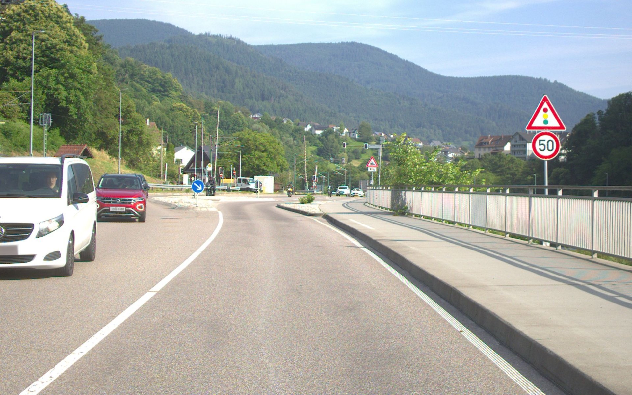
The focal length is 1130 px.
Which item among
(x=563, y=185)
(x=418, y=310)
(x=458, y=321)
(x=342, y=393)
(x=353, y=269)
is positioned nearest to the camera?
(x=342, y=393)

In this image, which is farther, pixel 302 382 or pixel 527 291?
pixel 527 291

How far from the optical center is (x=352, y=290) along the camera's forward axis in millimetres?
15319

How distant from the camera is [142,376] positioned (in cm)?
858

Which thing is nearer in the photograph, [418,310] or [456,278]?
[418,310]

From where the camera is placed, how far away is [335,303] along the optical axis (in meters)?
13.6

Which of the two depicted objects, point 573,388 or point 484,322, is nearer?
point 573,388

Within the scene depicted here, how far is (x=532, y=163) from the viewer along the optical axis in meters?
23.2

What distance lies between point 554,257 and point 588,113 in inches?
209

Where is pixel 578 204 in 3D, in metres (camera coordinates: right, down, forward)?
(4.78, 0.19, 20.33)

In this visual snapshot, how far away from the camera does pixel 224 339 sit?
1061 centimetres

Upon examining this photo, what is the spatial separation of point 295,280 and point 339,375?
26.0 feet

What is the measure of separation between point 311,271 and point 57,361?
30.5 feet

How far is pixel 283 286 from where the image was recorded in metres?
15.6

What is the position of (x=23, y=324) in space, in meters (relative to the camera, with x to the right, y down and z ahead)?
(-2.97, 1.33, 11.56)

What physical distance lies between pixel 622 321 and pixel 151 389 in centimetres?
480

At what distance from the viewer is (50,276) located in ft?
55.2

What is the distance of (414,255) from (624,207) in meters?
3.80

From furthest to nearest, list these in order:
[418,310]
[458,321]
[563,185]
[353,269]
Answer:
[563,185] → [353,269] → [418,310] → [458,321]

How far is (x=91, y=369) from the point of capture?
8.84 meters

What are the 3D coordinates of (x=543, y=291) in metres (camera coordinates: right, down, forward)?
(2.73, 1.16, 13.37)

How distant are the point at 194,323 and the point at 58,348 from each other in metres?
2.05

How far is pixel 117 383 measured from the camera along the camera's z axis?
8.27 meters
